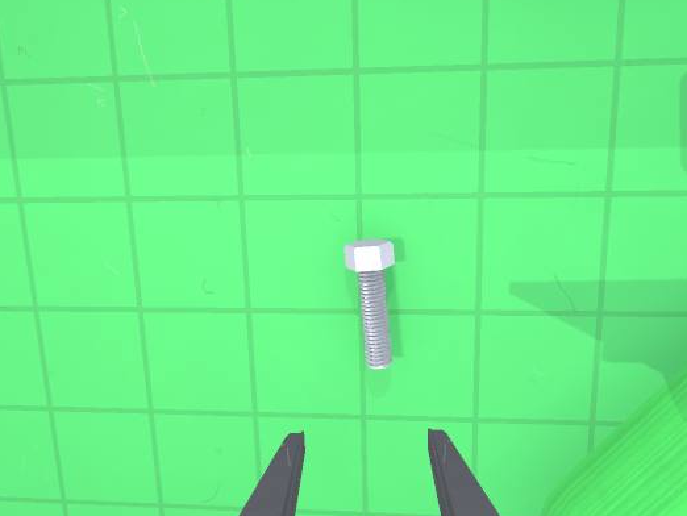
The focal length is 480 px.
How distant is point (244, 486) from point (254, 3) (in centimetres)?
23.3

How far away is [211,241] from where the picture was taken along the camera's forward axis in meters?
0.227

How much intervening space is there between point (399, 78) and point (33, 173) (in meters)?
0.176

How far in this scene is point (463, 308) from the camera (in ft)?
0.719

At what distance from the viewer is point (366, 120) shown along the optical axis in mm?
205

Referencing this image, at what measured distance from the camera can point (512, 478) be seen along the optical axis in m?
0.236

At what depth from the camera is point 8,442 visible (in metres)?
0.266

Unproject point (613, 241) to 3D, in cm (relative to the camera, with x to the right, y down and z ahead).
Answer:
(11.9, -0.7, 20.4)

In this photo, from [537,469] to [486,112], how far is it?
17.1 centimetres

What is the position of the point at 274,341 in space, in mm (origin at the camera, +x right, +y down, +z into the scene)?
(-33, 40, 234)

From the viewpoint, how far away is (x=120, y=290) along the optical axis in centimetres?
23.8

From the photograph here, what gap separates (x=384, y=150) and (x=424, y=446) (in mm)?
144

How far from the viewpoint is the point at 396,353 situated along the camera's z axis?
0.228 m

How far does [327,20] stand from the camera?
0.648 feet

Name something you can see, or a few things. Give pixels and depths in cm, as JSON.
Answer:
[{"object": "bolt", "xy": [373, 295], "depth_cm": 20.9}]
